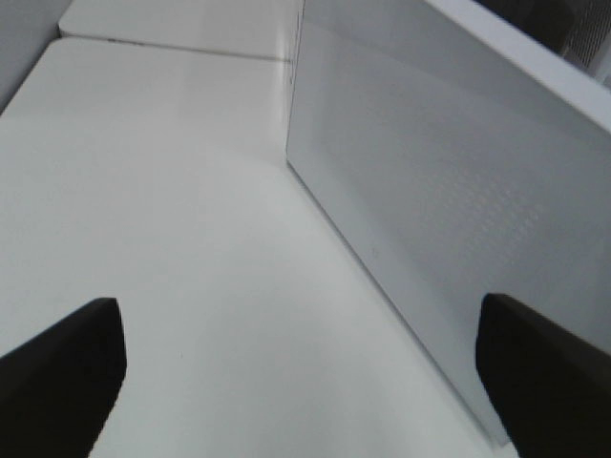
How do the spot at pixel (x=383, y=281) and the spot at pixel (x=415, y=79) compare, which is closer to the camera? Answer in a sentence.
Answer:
Depth-wise, of the spot at pixel (x=383, y=281) and the spot at pixel (x=415, y=79), the nearer is the spot at pixel (x=415, y=79).
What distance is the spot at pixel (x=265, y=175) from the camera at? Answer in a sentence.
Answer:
Looking through the camera, the spot at pixel (x=265, y=175) is about 53.6 cm away.
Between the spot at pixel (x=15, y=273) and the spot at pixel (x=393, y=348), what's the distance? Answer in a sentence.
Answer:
Taking depth into account, the spot at pixel (x=15, y=273) and the spot at pixel (x=393, y=348) are 33.9 cm apart.
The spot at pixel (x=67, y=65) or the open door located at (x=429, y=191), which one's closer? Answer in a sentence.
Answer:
Comparing how far the open door located at (x=429, y=191) and the spot at pixel (x=67, y=65) are from the camera, the nearer is the open door located at (x=429, y=191).
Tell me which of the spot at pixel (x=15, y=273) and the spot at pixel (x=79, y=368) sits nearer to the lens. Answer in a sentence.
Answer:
Measured from the camera, the closer of the spot at pixel (x=15, y=273) and the spot at pixel (x=79, y=368) is the spot at pixel (x=79, y=368).
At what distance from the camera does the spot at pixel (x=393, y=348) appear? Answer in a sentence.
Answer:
The distance between the lens and the spot at pixel (x=393, y=348) is 41.0 cm.
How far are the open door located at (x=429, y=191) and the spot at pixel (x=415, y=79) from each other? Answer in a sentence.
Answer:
The actual distance between the open door located at (x=429, y=191) and the spot at pixel (x=415, y=79) is close to 8.0 cm.
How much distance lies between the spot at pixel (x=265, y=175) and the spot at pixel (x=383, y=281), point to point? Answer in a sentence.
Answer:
In the real scene, the spot at pixel (x=265, y=175) and the spot at pixel (x=383, y=281) are separated by 18.5 cm, point to point.
